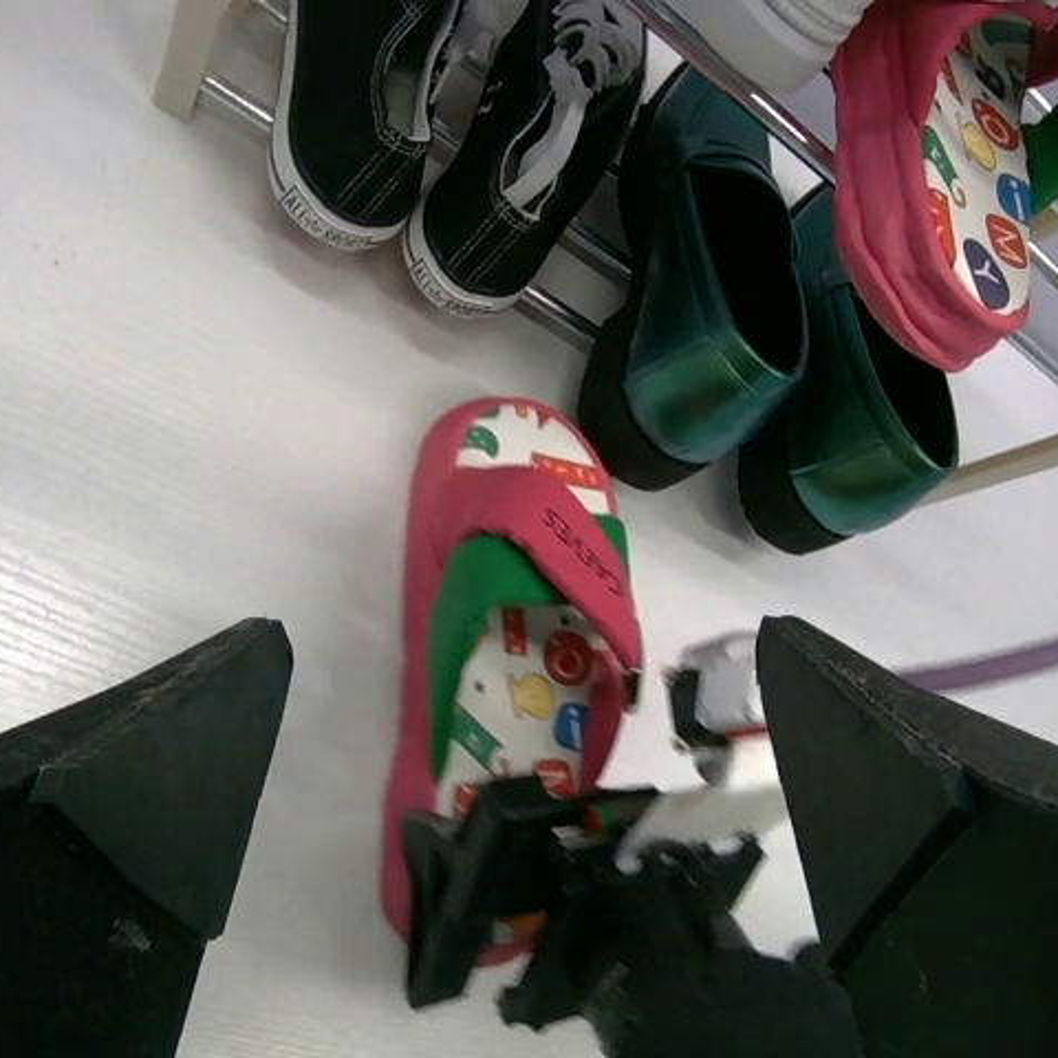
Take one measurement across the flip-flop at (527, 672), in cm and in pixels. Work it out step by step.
True size ~ 9.7 cm
Edges: (405, 662), (636, 681)
Size in pixels = sqrt((636 - 405)**2 + (681 - 662)**2) = 232 px
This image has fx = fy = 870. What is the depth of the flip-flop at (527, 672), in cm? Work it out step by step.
Distance from the camera = focal length * true size / size in pixels = 870 * 9.7 / 232 = 36.4 cm
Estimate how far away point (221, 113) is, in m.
0.398
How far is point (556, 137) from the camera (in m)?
0.377
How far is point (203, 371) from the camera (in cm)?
37.4
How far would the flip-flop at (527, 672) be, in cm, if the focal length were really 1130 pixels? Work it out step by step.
Distance from the camera = focal length * true size / size in pixels = 1130 * 9.7 / 232 = 47.2 cm
